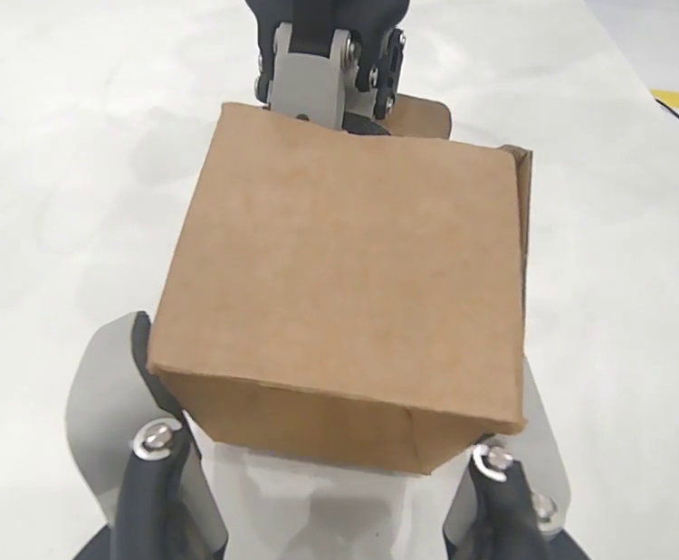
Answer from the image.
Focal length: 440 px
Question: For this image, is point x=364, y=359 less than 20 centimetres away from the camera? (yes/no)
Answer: yes

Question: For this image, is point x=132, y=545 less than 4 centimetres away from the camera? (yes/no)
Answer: no

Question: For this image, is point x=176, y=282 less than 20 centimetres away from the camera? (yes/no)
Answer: yes

